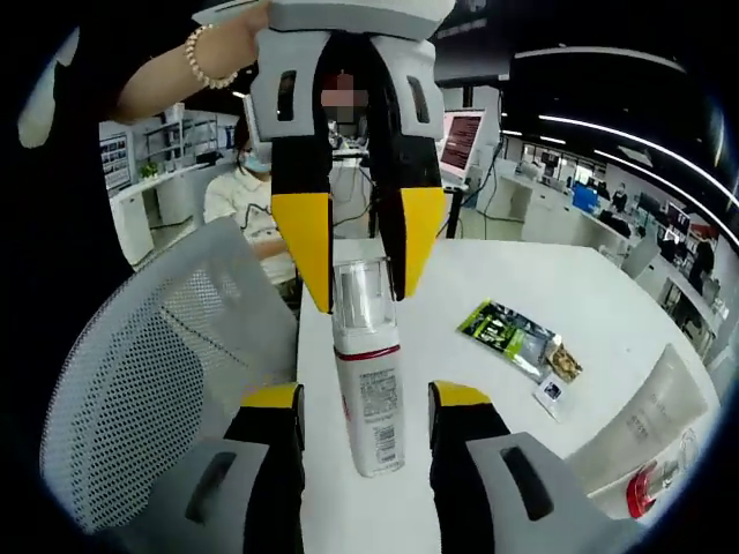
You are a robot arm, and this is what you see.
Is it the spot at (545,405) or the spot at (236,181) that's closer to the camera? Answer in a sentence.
Between the spot at (236,181) and the spot at (545,405), the nearer to the camera turns out to be the spot at (545,405).
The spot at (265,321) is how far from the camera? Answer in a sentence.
The camera depth at the spot at (265,321) is 27.0 cm.
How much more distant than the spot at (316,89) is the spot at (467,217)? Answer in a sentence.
The distance from the camera to the spot at (467,217) exceeds that to the spot at (316,89) by 322.3 cm.
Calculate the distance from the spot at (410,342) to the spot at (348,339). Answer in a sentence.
The actual distance between the spot at (410,342) and the spot at (348,339) is close to 23.3 cm.
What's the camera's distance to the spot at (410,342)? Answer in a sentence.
The spot at (410,342) appears at a camera distance of 31.3 cm.
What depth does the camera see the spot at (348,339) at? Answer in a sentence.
The z-distance from the camera to the spot at (348,339) is 9.8 cm.
